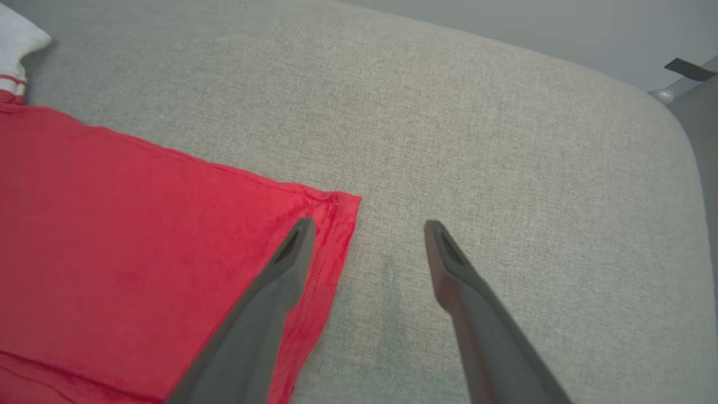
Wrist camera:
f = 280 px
- Work out how far pixel (x=100, y=32) is from the camera's viewpoint. Round it. Tell me briefly.
- Close to 22 cm.
- Find the depth of pixel (x=640, y=349). Round it. Answer in a sentence.
- It's 18 cm away.
- How far from the camera would you say pixel (x=357, y=362) is? Round it. Answer in a sentence.
- I'd say 16 cm.
- how about pixel (x=408, y=217), is it farther than 30 cm from the camera
- nope
- What's the distance from my viewpoint to pixel (x=622, y=92)? Round it. Tell me briefly.
- 26 cm.
- Guess how far pixel (x=161, y=102) is from the lens. Round it. Answer in a sentence.
- Its depth is about 20 cm.
